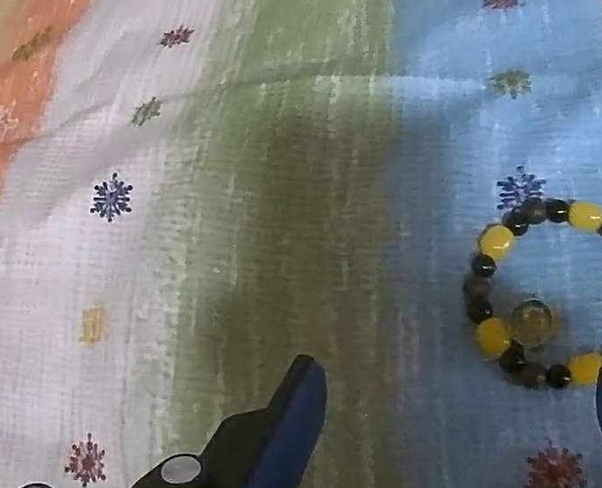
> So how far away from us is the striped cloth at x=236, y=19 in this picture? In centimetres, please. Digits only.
29.2
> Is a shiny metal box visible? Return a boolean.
false
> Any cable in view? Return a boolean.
false
